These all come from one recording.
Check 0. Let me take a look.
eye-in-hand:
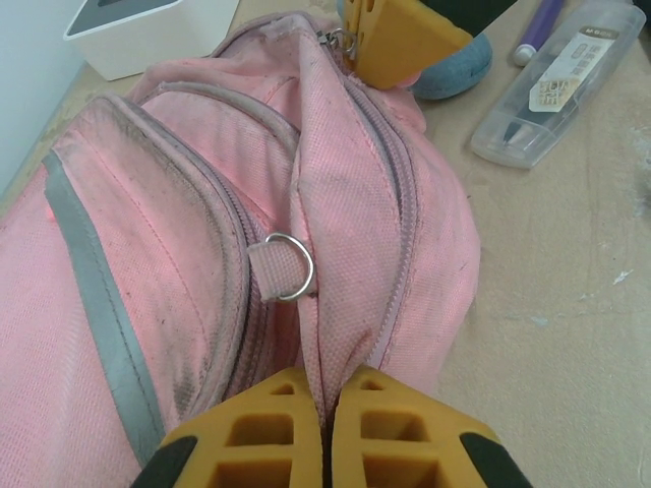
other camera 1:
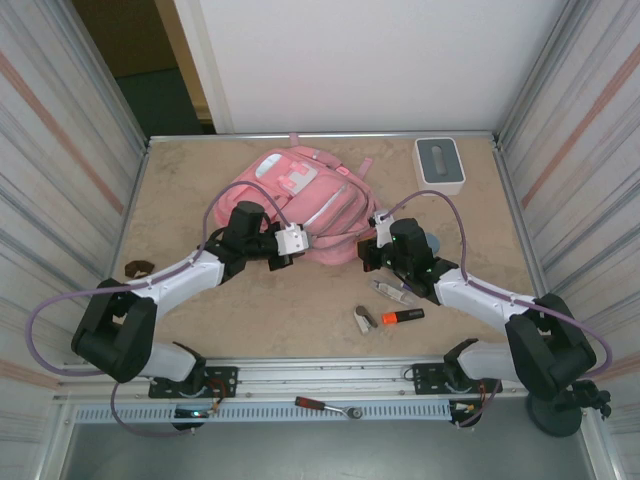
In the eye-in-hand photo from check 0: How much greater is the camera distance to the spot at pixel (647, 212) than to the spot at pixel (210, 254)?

Around 7.7 centimeters deeper.

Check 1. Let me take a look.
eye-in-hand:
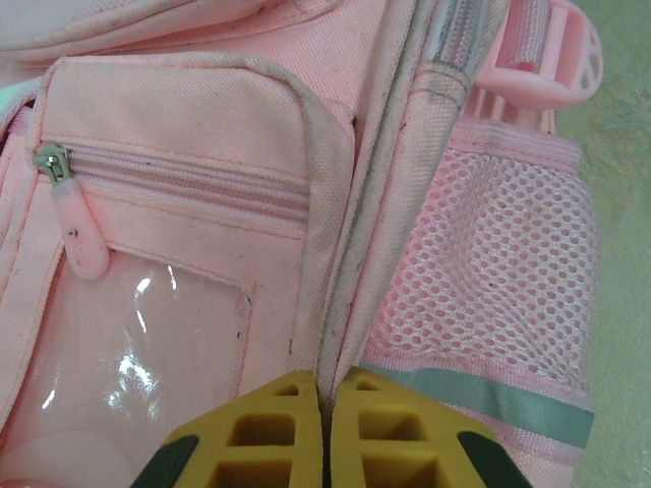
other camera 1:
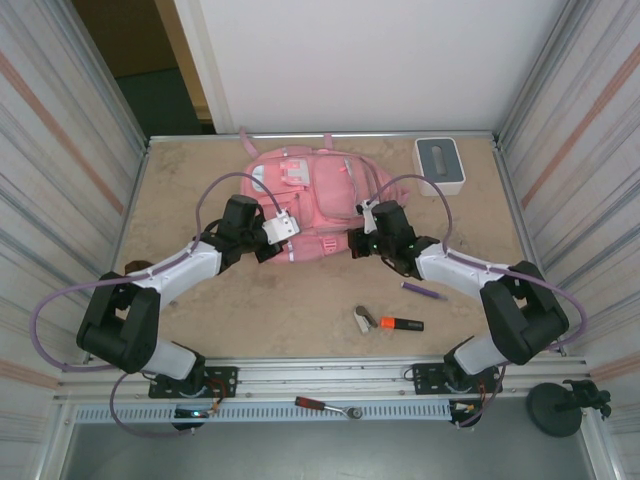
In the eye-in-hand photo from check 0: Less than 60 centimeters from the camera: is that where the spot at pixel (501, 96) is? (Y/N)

Y

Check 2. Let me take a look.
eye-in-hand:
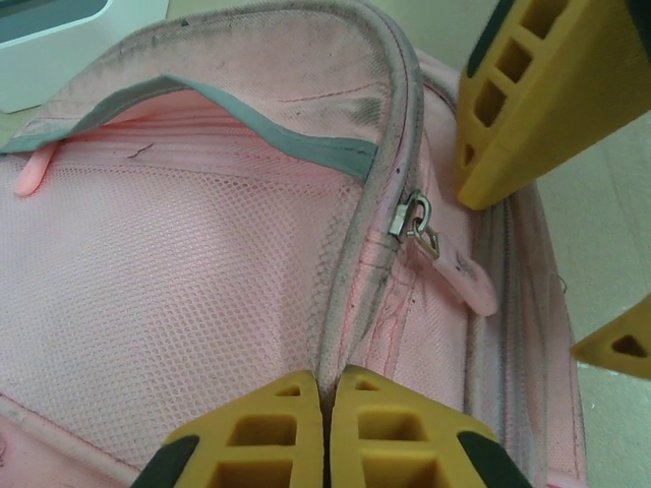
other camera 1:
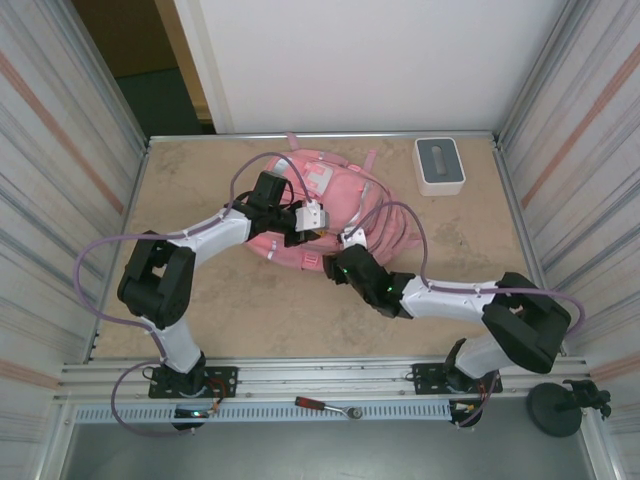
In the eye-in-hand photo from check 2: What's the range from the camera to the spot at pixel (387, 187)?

I'd estimate 9.5 centimeters.

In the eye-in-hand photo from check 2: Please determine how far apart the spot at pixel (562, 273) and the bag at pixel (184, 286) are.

Best guess: 17.9 centimeters.

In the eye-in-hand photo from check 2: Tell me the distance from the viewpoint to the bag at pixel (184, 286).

About 12.9 centimeters.

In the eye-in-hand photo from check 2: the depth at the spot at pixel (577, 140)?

The camera is 11.5 centimeters from the spot at pixel (577, 140).

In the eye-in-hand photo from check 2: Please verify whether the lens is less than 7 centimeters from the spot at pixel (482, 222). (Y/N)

N

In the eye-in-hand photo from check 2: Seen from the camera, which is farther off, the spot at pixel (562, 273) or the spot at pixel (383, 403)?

The spot at pixel (562, 273), it's more distant.

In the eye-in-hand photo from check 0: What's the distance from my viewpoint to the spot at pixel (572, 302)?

The depth is 19.5 centimeters.

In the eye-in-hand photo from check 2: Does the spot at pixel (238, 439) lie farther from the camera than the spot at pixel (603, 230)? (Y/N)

N

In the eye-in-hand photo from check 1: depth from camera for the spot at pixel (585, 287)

About 10.0 centimeters.

